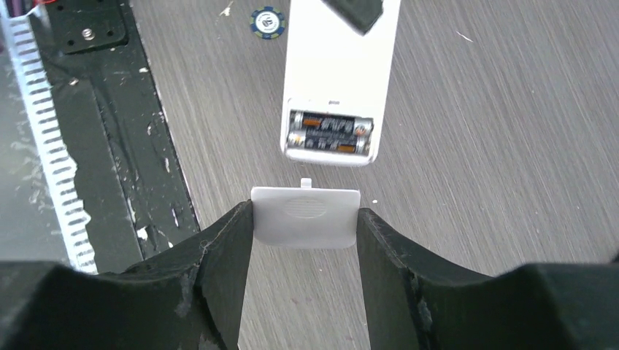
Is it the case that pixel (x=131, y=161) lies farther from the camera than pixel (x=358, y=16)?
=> Yes.
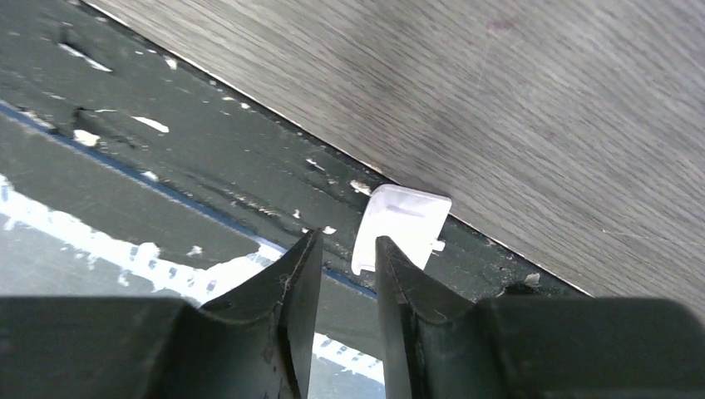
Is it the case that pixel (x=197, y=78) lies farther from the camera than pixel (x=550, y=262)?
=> No.
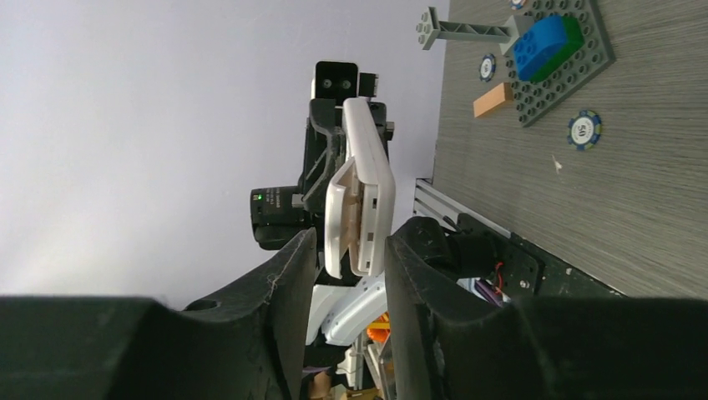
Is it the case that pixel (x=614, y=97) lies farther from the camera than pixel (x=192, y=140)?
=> No.
